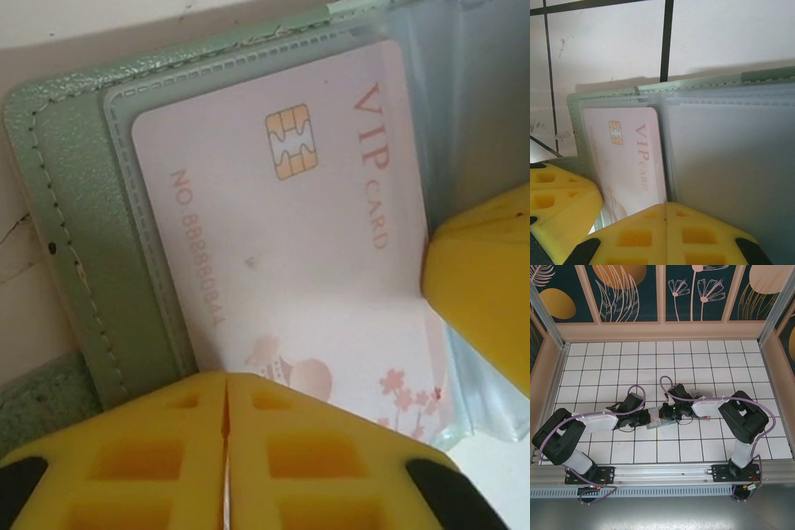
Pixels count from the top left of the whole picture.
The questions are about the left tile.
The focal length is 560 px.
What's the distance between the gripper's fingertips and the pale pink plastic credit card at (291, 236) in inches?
1.2 inches
